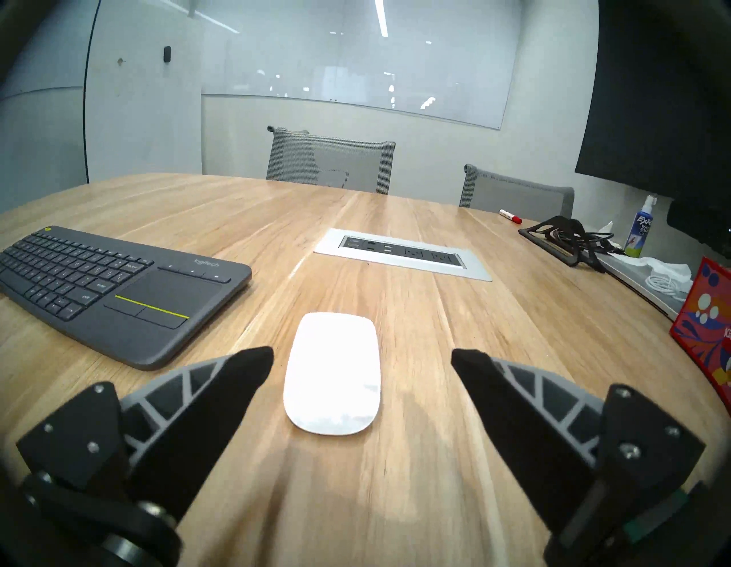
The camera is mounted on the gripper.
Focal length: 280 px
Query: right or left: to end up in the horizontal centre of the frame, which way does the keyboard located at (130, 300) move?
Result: right
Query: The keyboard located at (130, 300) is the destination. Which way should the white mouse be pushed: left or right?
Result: left
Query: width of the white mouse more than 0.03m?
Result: yes
